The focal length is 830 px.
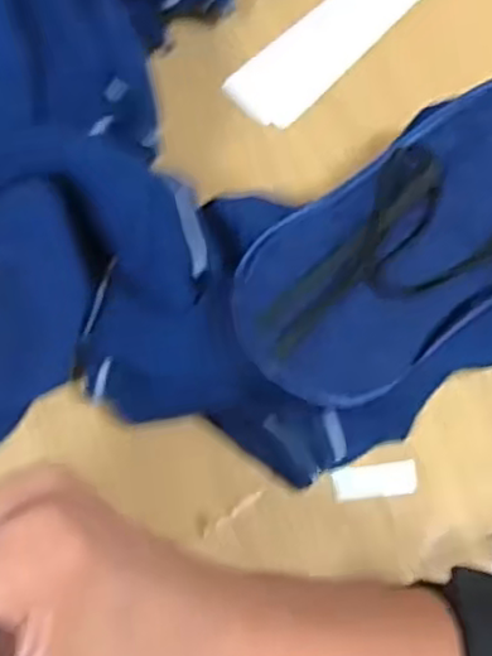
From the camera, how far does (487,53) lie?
1.465ft

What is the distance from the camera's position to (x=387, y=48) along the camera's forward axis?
17.15 inches

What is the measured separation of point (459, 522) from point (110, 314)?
6.76 inches

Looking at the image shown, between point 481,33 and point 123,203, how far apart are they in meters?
0.23

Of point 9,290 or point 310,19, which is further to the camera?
point 310,19

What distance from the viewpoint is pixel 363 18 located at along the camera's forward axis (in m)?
0.44

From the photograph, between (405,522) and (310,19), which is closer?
(405,522)

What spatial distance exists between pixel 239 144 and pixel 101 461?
174 millimetres

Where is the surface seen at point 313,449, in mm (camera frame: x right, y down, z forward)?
(28, 51, 343)

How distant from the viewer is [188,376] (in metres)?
0.36

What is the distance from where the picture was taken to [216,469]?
350 mm

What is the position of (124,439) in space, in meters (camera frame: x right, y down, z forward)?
(-0.052, 0.048, 0.352)

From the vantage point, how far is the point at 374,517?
34.6 centimetres

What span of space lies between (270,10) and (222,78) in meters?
0.05

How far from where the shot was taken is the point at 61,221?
347mm

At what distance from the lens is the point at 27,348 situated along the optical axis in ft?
1.18

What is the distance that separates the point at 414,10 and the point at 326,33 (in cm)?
4.9

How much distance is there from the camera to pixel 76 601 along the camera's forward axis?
0.703 feet

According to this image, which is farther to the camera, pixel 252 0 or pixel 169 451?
pixel 252 0

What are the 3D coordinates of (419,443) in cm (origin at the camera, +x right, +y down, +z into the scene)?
(7.6, 5.0, 35.8)

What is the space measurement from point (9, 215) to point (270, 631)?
0.20 meters
